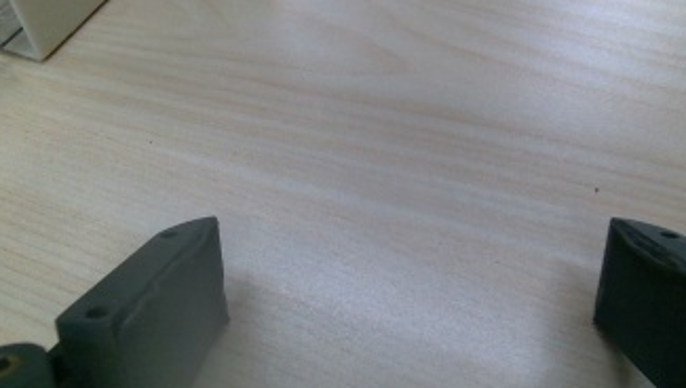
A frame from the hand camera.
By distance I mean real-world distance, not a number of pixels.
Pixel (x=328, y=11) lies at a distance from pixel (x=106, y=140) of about 3.9 inches.
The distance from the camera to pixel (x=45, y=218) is 5.9 inches.
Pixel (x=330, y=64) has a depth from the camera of 6.9 inches.
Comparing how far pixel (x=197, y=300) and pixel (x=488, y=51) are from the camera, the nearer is pixel (x=197, y=300).
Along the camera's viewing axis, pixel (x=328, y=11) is 7.6 inches out.
